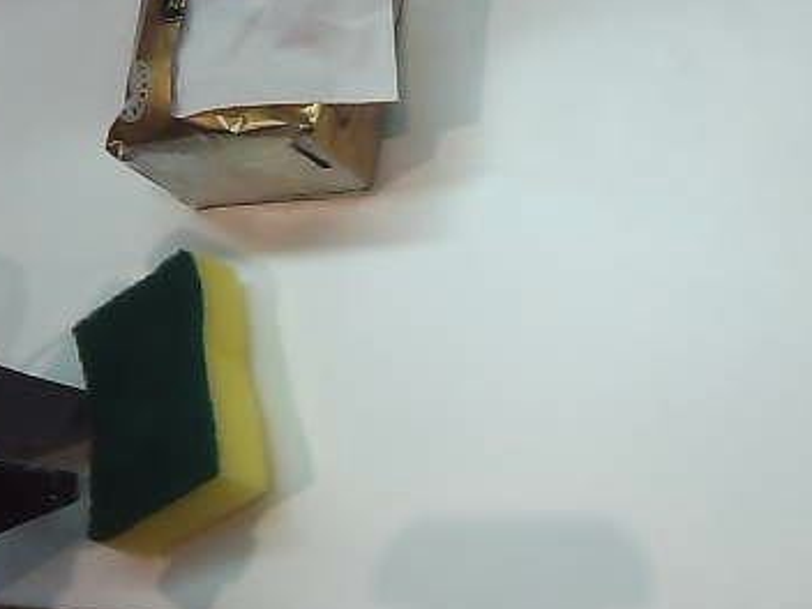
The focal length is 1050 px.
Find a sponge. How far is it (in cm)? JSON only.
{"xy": [181, 462], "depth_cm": 39.7}
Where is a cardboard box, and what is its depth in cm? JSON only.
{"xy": [277, 151], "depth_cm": 40.2}
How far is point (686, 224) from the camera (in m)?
0.36
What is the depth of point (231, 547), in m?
0.42
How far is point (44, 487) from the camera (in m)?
0.37
